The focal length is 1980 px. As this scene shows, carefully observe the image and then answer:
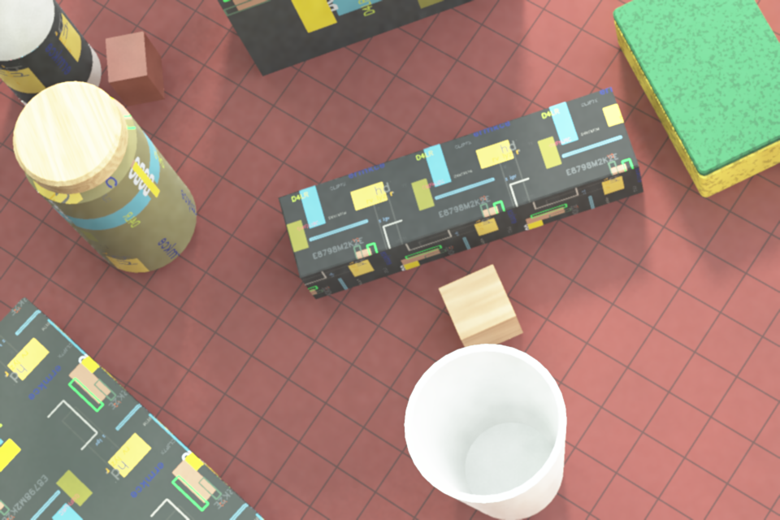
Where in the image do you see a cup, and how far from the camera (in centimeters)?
(489, 431), 102.0 centimeters

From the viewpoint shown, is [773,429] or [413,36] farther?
[413,36]

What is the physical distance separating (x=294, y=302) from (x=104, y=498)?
5.77 inches

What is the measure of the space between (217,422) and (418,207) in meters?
0.157

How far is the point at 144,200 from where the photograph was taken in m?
1.013

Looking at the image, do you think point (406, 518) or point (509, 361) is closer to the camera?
point (509, 361)

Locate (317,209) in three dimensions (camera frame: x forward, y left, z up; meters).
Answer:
(1.040, 0.038, 0.027)

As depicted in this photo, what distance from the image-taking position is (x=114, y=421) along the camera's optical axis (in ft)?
3.380

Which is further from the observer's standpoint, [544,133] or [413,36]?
[413,36]

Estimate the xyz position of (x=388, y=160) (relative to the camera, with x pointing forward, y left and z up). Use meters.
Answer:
(1.084, 0.001, 0.055)

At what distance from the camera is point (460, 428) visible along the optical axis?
997 millimetres

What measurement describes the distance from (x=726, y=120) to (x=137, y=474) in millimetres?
353

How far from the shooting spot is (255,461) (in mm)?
1042

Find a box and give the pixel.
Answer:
[461, 194]

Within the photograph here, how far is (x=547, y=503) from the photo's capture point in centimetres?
100.0

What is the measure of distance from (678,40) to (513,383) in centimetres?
20.8

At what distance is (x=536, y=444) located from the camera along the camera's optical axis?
1.013m

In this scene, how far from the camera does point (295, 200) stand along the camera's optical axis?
3.426 feet

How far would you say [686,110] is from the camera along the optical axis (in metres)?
1.021
